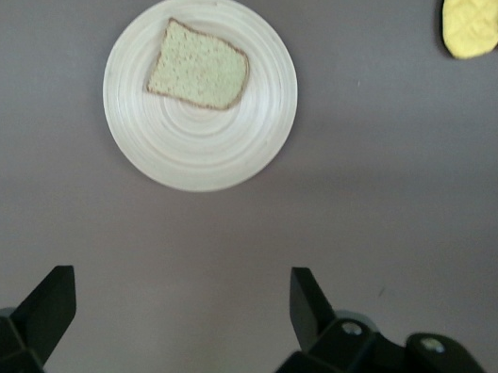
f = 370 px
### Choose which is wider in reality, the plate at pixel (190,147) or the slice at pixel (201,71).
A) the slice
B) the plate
B

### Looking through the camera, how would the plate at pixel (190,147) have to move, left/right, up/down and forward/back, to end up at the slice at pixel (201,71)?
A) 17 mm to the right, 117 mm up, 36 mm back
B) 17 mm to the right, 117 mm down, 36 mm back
A

